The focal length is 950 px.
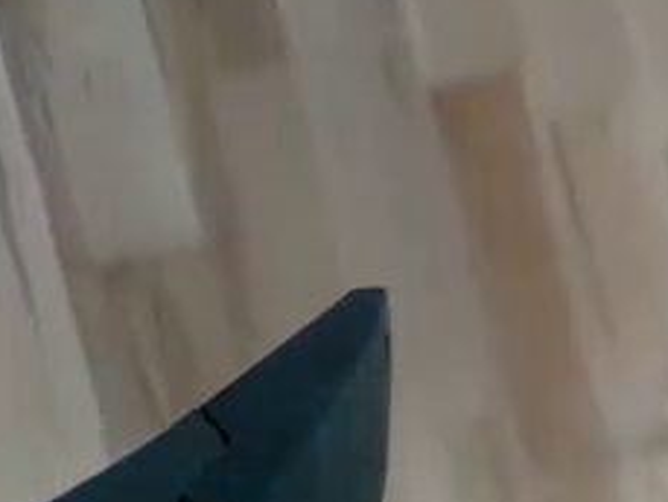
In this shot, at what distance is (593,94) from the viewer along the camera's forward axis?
35.5 centimetres

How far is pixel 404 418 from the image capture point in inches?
13.21

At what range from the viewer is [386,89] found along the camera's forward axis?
0.336 metres

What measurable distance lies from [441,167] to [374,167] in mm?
25

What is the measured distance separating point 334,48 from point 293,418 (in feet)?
0.883

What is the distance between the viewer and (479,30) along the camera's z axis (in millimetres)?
344

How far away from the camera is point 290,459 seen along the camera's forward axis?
0.069m

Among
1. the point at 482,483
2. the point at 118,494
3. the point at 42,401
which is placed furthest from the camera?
the point at 482,483

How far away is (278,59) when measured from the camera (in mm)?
326

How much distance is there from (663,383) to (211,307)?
0.575 feet

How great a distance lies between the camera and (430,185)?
13.34 inches

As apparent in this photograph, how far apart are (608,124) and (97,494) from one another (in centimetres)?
32.1

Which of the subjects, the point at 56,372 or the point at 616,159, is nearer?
the point at 56,372

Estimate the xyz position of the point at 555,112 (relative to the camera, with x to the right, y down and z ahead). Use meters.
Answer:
(0.085, -0.053, 0.351)

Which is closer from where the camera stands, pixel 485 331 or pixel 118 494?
pixel 118 494

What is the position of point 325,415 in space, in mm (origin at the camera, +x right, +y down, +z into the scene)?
(0, 13, 76)

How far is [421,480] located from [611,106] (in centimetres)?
15.7

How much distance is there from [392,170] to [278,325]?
6.6cm

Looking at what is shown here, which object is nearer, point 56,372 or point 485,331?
point 56,372

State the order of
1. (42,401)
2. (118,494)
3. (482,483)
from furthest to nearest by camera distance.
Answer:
(482,483) > (42,401) > (118,494)

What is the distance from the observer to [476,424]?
1.120 feet

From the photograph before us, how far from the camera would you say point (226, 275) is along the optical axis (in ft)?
1.056

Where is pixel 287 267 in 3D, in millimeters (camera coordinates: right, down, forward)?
(-14, 5, 327)
